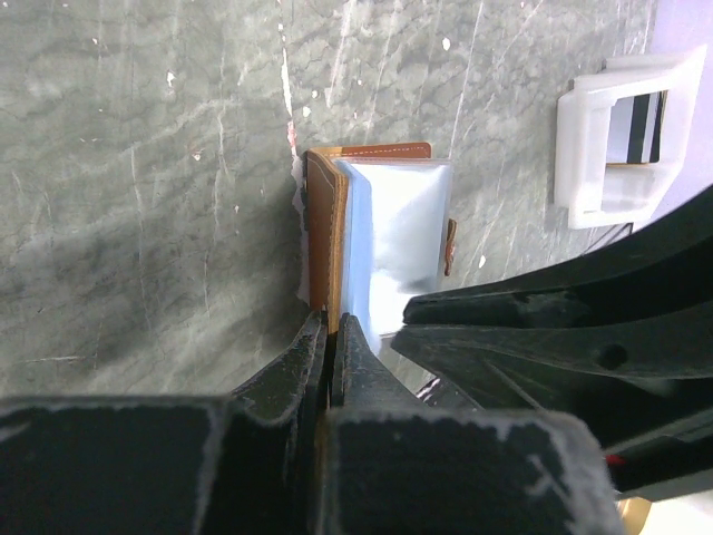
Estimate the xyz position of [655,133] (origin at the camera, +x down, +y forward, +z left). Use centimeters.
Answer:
(-13.7, 43.0, -29.9)

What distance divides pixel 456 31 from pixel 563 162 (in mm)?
196

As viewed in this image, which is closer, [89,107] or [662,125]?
[89,107]

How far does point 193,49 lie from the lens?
0.15 metres

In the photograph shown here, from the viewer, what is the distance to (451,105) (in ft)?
0.86

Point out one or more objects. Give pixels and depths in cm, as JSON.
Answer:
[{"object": "credit cards", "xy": [644, 126], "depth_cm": 42.5}, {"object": "white tray", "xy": [623, 168], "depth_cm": 45.4}]

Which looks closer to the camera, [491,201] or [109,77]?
[109,77]

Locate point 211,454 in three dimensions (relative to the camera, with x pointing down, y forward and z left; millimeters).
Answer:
(15, 36, 12)

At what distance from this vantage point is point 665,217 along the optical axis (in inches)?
5.65

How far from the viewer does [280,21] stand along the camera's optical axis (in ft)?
0.55

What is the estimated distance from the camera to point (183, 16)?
0.463 feet

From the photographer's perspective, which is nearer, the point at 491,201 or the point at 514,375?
the point at 514,375

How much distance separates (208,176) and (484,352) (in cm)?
11.9

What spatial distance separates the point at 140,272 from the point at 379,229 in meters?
0.10

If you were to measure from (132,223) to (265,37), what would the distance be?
0.281 ft

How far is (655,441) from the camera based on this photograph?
0.14 meters

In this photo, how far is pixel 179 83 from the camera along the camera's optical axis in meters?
0.14

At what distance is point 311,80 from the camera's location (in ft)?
0.60
